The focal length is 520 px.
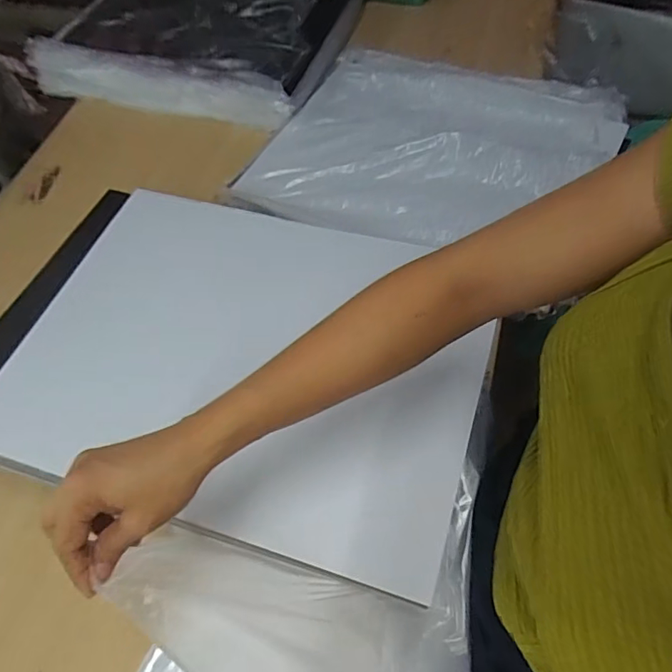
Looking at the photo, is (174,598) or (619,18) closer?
(174,598)

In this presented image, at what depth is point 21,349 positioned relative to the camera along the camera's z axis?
611 millimetres

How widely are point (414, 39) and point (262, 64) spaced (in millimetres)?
433

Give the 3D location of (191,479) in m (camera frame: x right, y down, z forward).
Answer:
(-0.094, 0.094, 0.340)

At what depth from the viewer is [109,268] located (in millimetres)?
660

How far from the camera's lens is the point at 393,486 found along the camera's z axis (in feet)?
1.645

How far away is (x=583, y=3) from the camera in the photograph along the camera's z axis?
1.268 metres

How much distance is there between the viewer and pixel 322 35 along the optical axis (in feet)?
3.576

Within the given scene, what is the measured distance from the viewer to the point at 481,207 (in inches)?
31.38

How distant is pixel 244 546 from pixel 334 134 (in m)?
0.716

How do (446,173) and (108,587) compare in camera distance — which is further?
(446,173)

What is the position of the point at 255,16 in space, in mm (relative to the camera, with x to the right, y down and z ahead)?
(-160, -637, 1072)

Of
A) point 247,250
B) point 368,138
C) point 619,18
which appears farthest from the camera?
point 619,18

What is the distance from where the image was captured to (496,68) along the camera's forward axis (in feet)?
4.173

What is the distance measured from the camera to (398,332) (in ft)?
1.211

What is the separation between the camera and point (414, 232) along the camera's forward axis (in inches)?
30.64

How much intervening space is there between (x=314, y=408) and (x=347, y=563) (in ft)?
0.571

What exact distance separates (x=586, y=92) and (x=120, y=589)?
1001mm

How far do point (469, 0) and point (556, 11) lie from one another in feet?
0.673

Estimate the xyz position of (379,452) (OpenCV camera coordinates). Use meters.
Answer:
(0.044, 0.117, 0.514)

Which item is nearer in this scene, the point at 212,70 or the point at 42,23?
the point at 212,70

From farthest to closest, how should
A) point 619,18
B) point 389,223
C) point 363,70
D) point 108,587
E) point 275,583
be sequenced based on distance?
1. point 619,18
2. point 363,70
3. point 389,223
4. point 275,583
5. point 108,587

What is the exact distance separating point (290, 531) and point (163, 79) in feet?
2.883
